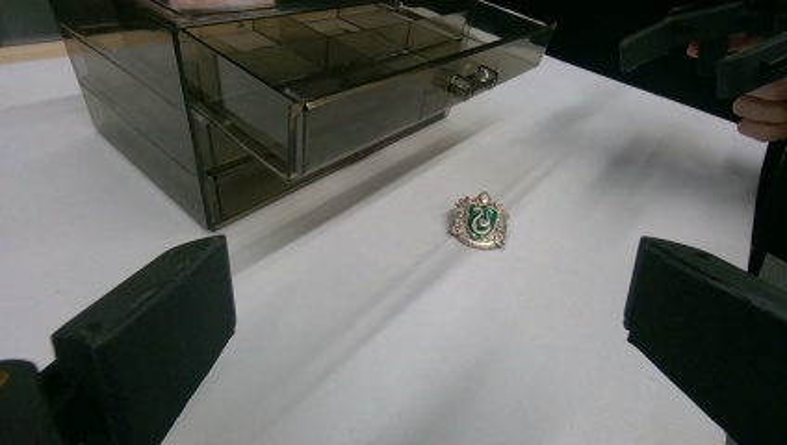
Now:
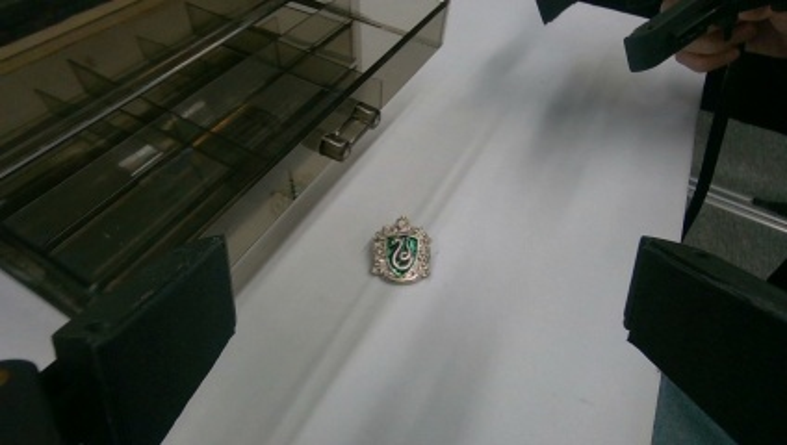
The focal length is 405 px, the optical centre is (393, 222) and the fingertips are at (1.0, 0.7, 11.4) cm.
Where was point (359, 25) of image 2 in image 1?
[467, 40]
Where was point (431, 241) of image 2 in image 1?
[509, 218]
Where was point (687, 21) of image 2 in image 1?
[777, 55]
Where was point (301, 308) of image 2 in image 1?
[381, 246]
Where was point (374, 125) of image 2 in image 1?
[490, 84]
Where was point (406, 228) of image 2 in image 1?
[488, 201]
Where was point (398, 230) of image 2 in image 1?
[480, 201]
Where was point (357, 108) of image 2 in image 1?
[480, 68]
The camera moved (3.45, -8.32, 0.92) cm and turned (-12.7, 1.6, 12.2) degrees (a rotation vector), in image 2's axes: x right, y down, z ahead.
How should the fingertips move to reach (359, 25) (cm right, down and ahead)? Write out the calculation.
Same point in image 1: (467, 40)
Lens distortion: small
With the camera's turn undone = (467, 40) rotated by (12.7, -1.6, -12.2) degrees = (409, -93)
Parallax in y = -93 − 25 = -118 px
Pixels from centre = -93 − 222 = -315 px
Depth = (focal length × move down − pixels from centre × move ahead) ÷ parallax = (405 × (-8.32) − (-315) × 0.92) ÷ (-118) = (-3369.6 − (-289.8)) ÷ (-118) = -3079.8 ÷ (-118) = 26.1 cm
Right of the camera ≈ -2.2 cm
Down from the camera ≈ -12.9 cm
Offset = (right, down, depth) − fingertips = (-2.2, -12.9, 26.1) − (1.0, 0.7, 11.4) = (-3.2, -13.6, 14.7) cm
Would the fingertips close on that exact spot? no
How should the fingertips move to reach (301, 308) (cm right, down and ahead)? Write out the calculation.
Same point in image 1: (381, 246)
Lens distortion: small
With the camera's turn undone = (381, 246) rotated by (12.7, -1.6, -12.2) degrees = (365, 160)
Parallax in y = 160 − 308 = -148 px
Pixels from centre = 160 − 222 = -62 px
Depth = (focal length × move down − pixels from centre × move ahead) ÷ parallax = (405 × (-8.32) − (-62) × 0.92) ÷ (-148) = (-3369.6 − (-57.04)) ÷ (-148) = -3312.56 ÷ (-148) = 22.4 cm
Right of the camera = (x − centre x) × depth ÷ focal length = (301 − 393) × 22.4 ÷ 405 = -5.1 cm
Down from the camera = (y − centre y) × depth ÷ focal length = (308 − 222) × 22.4 ÷ 405 = 4.8 cm
Offset = (right, down, depth) − fingertips = (-5.1, 4.8, 22.4) − (1.0, 0.7, 11.4) = (-6.1, 4.1, 11.0) cm
Would the fingertips close on that exact spot? no
